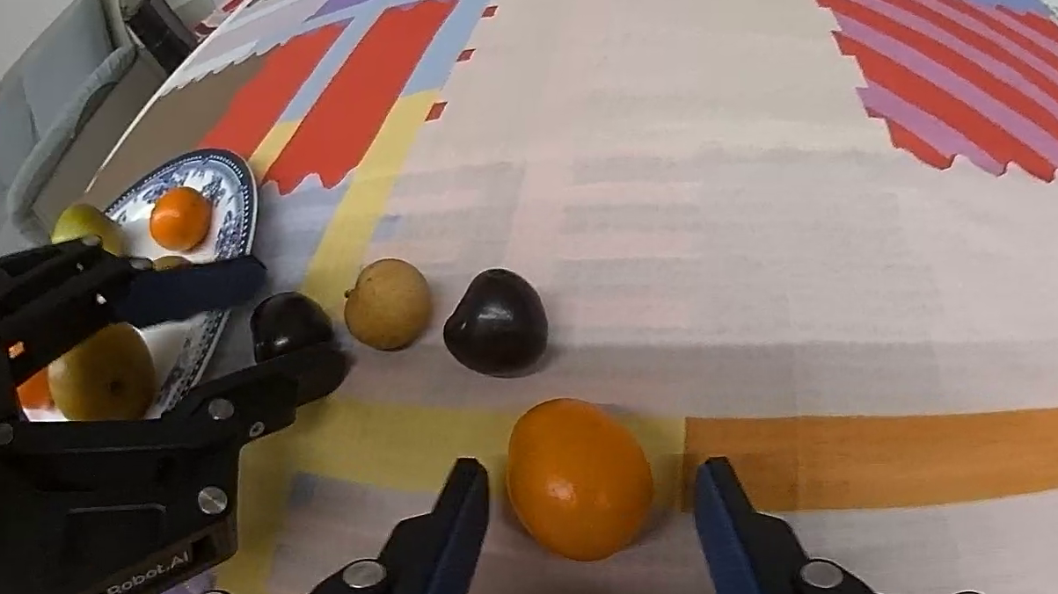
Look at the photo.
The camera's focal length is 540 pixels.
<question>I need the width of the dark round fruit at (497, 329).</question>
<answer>1.0 inches</answer>
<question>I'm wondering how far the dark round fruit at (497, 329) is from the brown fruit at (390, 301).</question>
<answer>1.4 inches</answer>
